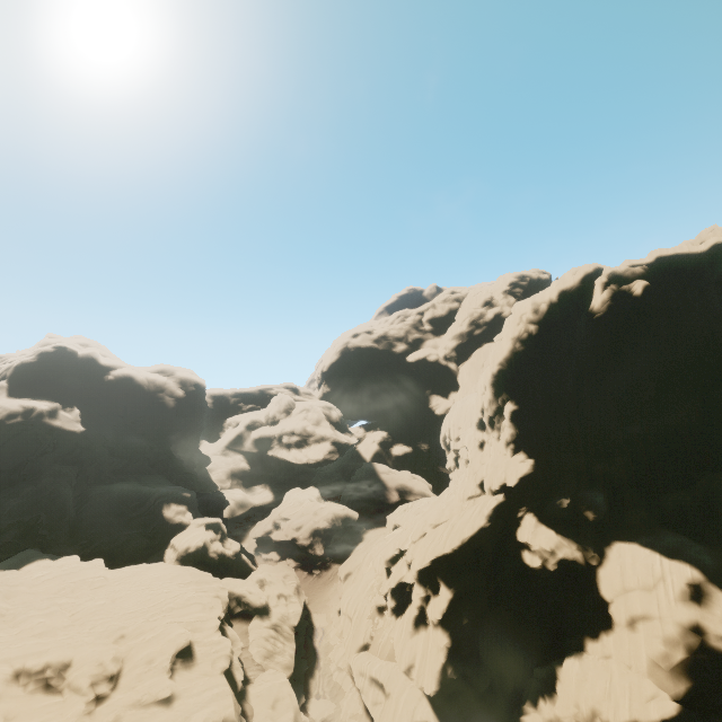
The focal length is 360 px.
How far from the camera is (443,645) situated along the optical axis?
101ft

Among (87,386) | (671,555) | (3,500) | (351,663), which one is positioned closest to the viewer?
(671,555)

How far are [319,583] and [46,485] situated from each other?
39882 mm

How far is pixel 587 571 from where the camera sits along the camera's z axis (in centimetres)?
2898

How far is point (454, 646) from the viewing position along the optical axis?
3047 cm

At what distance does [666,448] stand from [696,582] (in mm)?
12486

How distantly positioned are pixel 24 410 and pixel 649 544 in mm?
72857

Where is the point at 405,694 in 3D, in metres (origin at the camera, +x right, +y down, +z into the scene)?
(3.88, 29.04, 31.45)

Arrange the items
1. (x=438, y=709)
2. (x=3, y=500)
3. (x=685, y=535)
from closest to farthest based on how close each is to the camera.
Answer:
(x=685, y=535)
(x=438, y=709)
(x=3, y=500)

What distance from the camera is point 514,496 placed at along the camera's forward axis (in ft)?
115

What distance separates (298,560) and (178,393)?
40.1 metres

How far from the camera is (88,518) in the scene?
4812 centimetres

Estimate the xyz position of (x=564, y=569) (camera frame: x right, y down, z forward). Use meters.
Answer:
(16.71, 17.08, 29.62)

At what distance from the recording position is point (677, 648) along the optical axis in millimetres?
23078

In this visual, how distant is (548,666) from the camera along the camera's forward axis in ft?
88.2

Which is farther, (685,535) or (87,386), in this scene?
(87,386)

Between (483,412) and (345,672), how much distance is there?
106ft

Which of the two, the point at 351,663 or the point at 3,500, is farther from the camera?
the point at 3,500

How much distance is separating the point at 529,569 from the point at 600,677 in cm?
762

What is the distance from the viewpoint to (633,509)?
31672 mm

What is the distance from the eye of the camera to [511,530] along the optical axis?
3338 cm

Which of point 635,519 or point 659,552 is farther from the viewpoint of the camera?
point 635,519

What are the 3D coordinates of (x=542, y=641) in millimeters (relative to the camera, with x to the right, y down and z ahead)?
(14569, 22557, 29047)
